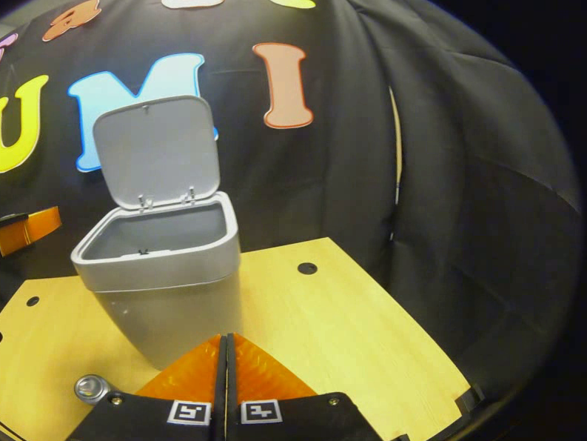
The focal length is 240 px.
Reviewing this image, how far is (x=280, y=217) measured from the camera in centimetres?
69.2

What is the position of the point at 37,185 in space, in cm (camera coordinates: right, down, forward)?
(-65.2, -13.1, 33.6)

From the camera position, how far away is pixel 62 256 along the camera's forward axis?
442 millimetres

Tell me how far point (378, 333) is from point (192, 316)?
346mm

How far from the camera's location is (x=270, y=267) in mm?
618

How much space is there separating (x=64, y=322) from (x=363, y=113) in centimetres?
102.3

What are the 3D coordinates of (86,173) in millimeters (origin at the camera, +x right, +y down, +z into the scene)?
(-485, -148, 401)

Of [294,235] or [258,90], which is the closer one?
[258,90]

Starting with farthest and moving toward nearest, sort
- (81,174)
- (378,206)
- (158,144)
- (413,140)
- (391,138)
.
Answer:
(378,206) → (391,138) → (413,140) → (81,174) → (158,144)

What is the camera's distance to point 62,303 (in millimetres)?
365

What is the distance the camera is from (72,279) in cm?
47.0

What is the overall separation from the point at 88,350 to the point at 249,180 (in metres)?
0.606

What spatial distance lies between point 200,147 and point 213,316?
0.274 meters

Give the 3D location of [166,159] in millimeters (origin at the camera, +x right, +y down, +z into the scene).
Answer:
(-187, -111, 315)

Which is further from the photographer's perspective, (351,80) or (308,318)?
(351,80)

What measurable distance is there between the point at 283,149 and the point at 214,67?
1.001 feet

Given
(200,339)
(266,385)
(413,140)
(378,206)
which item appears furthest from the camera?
(378,206)

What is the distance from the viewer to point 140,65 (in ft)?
1.169

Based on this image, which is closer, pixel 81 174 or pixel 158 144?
pixel 158 144

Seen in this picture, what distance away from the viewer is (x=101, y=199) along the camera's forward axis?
1.452 ft

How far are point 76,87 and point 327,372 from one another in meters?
0.868

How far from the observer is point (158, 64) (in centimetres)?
37.2

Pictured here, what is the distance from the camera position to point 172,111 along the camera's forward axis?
278 millimetres
